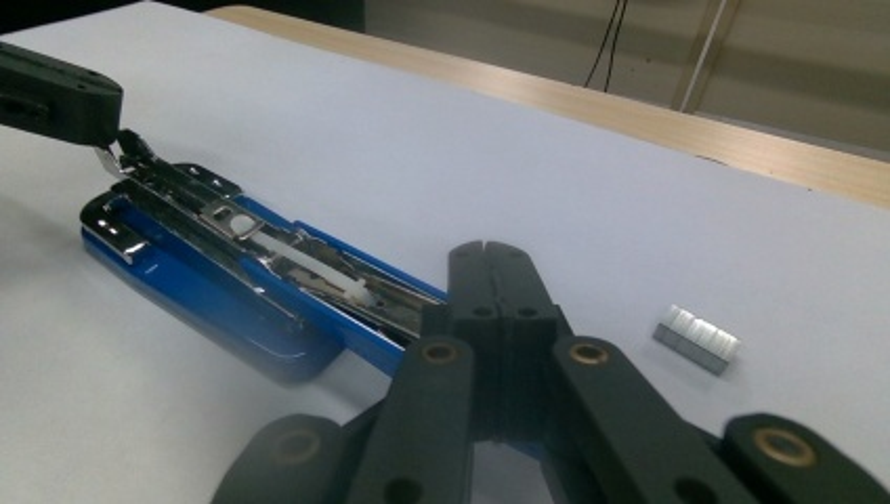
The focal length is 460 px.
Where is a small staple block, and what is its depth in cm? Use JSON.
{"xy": [687, 332], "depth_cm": 15.5}
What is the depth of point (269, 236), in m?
0.152
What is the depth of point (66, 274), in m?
0.182
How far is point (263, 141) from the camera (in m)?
0.259
